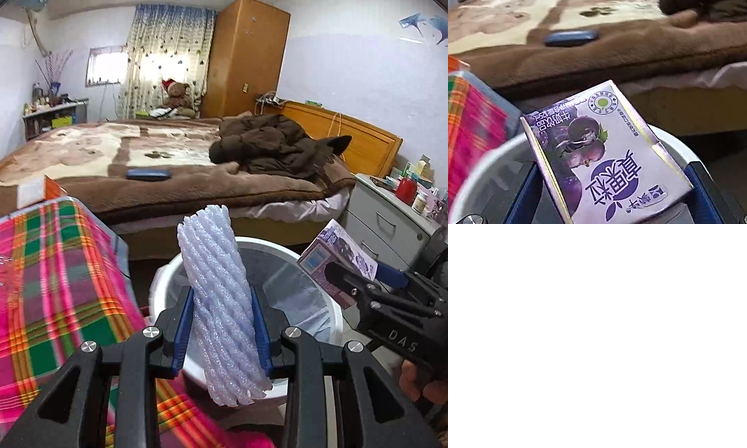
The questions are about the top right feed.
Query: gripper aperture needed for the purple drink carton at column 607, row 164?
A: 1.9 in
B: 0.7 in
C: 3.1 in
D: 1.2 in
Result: A
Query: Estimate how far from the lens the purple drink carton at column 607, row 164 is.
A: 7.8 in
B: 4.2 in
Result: B
